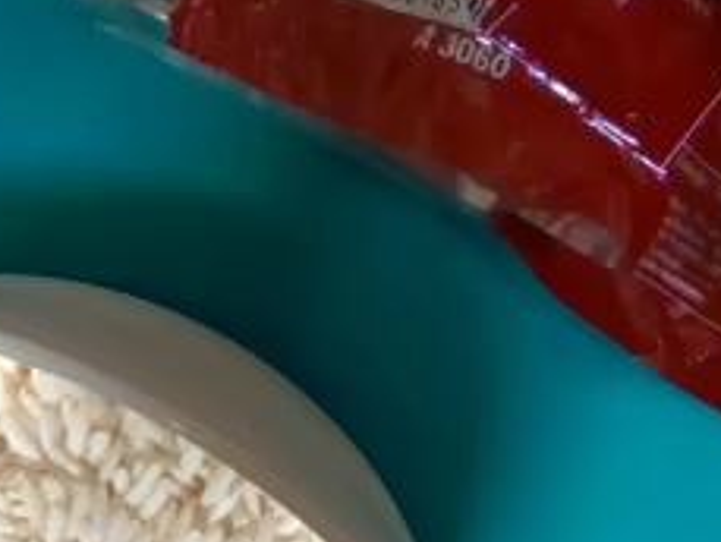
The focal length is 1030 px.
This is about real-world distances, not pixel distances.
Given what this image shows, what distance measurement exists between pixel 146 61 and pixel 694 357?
0.069 meters

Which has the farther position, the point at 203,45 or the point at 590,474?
the point at 590,474

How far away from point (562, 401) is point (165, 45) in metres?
0.061

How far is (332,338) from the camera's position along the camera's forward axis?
0.412ft

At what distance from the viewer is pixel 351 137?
103 millimetres

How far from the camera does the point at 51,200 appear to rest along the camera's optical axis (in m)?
0.125

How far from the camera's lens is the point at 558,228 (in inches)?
3.66

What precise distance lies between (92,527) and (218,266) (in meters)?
0.033

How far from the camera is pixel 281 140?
120 millimetres

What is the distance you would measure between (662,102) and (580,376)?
0.120 ft

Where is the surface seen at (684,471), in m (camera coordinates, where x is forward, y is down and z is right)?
(0.125, 0.025, 0.041)

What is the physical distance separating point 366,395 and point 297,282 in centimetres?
1.7

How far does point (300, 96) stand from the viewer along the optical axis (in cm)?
10.1

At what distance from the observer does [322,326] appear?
4.94 inches

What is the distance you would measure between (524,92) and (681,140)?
20 mm

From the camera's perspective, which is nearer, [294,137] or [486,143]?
[486,143]

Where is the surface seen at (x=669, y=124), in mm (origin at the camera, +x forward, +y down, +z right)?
(103, -15, 31)

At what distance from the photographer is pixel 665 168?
0.103 metres

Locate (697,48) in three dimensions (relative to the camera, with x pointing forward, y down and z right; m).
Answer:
(0.102, -0.022, 0.034)

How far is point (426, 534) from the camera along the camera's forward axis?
13.1cm
